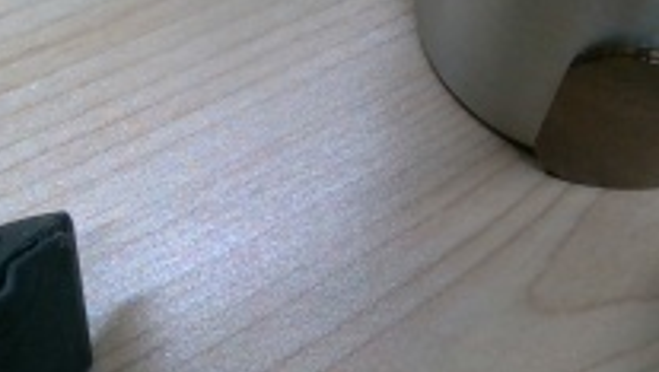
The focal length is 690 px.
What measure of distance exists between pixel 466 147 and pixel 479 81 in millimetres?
12

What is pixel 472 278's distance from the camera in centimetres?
10.3

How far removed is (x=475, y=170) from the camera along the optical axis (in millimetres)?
111

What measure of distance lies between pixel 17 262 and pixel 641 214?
8.9 centimetres

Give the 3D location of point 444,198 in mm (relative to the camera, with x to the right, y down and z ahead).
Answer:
(18, 2, 109)

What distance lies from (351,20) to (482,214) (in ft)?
0.14

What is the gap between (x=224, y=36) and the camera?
123 mm

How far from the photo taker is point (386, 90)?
0.12 m

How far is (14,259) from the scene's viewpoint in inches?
2.85

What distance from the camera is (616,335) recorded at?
0.10 metres

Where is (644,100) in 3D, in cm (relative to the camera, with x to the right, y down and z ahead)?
(4.1, -1.1, 8.8)

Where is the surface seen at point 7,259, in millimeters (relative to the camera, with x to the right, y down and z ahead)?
(-33, 8, 72)

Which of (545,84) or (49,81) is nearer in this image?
(545,84)

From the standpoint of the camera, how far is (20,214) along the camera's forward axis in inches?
4.28

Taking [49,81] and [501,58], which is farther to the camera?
[49,81]

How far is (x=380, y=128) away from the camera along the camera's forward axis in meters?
0.11

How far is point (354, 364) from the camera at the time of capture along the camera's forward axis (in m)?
0.10

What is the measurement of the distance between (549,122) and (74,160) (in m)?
0.07

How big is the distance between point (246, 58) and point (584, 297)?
0.223ft

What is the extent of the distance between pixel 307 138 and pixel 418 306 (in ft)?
0.11
